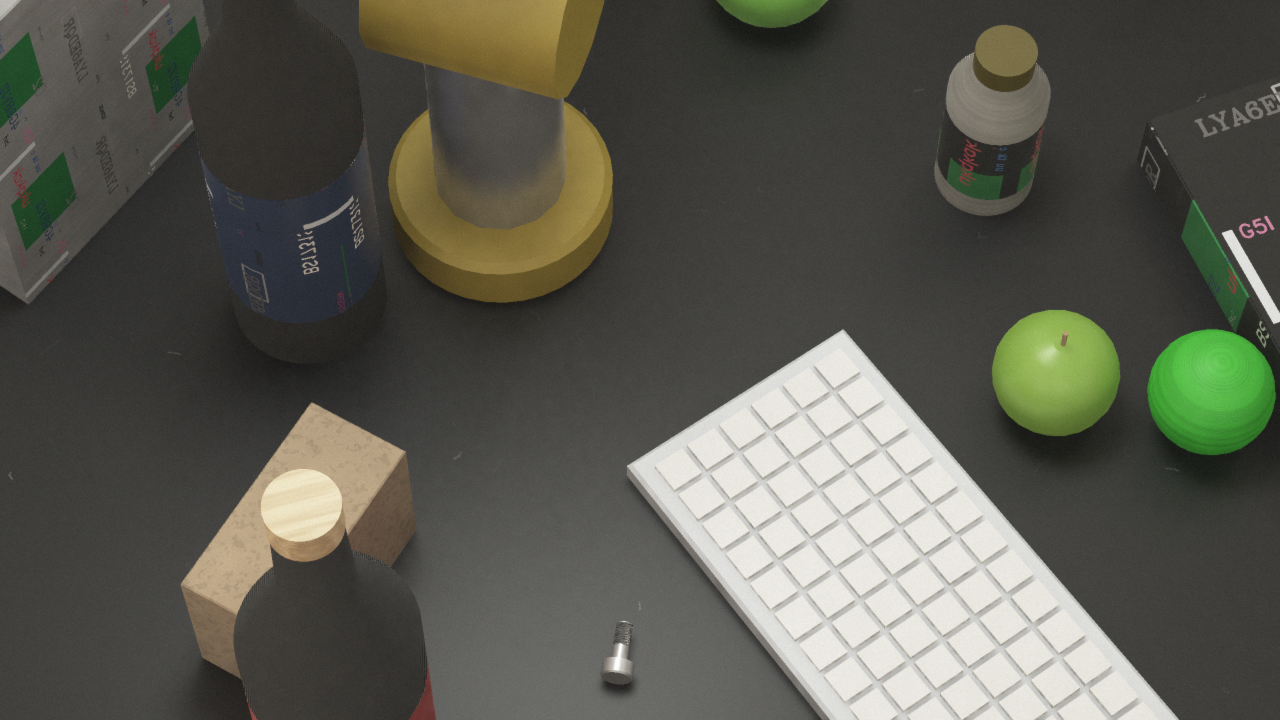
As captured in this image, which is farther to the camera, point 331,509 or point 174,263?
point 174,263

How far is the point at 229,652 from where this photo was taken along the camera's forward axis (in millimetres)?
1403

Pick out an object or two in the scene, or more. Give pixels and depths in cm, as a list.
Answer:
- ball [1211, 392]: 143.8 cm

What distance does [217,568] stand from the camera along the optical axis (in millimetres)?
1364

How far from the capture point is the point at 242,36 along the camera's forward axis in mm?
1308

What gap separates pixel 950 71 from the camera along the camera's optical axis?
1595 mm

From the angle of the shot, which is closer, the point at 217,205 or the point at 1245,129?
the point at 217,205

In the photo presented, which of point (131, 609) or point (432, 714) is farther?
point (131, 609)

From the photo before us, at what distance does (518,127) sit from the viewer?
143.3 cm

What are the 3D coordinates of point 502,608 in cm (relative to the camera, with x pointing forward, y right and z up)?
(144.5, -6.5, -11.7)

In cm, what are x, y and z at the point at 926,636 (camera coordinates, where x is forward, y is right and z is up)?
(142.0, 13.2, -12.8)

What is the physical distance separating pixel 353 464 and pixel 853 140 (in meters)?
0.341

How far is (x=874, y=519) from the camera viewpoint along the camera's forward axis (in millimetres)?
1449

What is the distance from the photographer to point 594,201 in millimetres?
1514

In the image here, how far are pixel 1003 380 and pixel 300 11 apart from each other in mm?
382

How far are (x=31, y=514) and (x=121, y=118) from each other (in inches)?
7.81

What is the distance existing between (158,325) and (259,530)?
18.6cm

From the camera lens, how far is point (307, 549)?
1.133 metres
